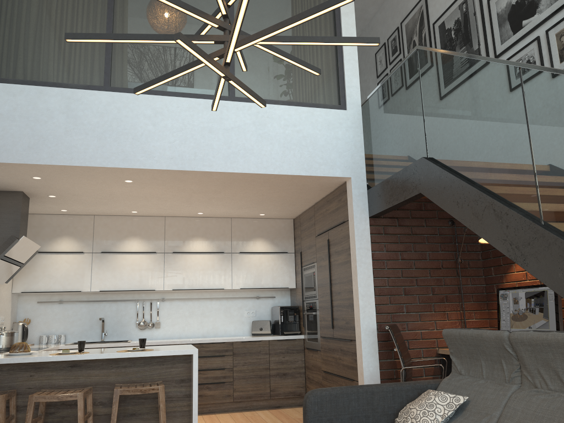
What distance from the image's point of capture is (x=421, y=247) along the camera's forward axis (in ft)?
15.7

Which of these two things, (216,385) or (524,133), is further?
(216,385)

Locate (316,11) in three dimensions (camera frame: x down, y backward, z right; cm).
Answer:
(-67, -163, 12)

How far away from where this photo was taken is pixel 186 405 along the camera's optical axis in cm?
418

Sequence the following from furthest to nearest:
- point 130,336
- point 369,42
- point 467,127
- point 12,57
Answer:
point 130,336 → point 12,57 → point 467,127 → point 369,42

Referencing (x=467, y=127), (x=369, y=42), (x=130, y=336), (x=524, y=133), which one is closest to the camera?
(x=369, y=42)

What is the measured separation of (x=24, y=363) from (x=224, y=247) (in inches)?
114

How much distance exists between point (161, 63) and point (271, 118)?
115 cm

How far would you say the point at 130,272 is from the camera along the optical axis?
6061mm

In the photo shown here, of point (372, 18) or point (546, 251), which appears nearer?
point (546, 251)

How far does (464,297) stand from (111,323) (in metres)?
4.22

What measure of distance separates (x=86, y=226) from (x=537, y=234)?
16.8 ft

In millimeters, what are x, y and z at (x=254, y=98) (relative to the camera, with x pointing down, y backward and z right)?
(-469, -2023, -115)

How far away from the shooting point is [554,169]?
2.58 m

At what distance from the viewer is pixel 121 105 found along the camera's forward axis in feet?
14.3

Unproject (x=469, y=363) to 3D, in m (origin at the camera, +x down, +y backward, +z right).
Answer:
(0.94, -3.01, 1.16)

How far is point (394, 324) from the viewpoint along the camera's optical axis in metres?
4.43

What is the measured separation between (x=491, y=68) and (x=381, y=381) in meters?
2.82

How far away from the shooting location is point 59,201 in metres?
5.37

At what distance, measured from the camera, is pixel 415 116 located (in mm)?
4005

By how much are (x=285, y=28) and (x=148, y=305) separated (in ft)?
17.3

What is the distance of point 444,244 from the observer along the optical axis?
487cm

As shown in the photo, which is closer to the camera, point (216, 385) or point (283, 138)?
point (283, 138)
